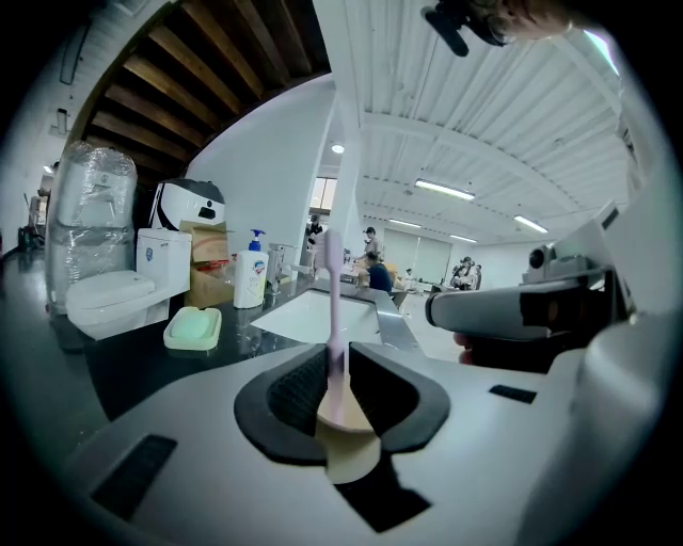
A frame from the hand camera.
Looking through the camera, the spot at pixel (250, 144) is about 1.180 meters away.
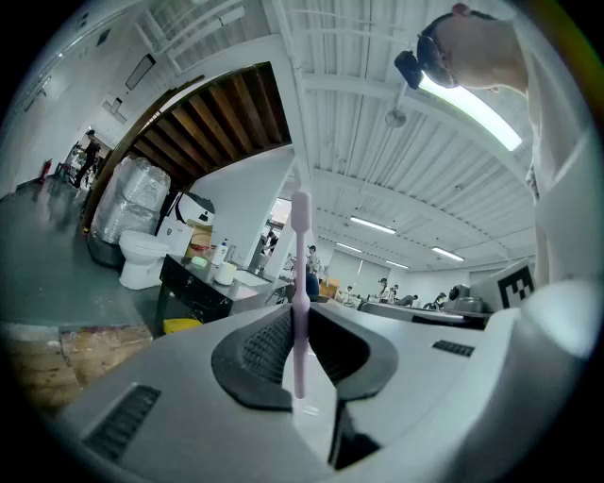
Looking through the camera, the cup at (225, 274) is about 0.611 meters away.
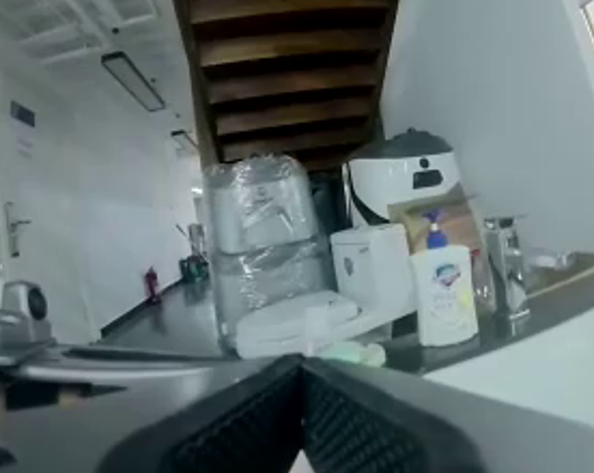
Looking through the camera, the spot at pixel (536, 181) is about 1.046 meters away.
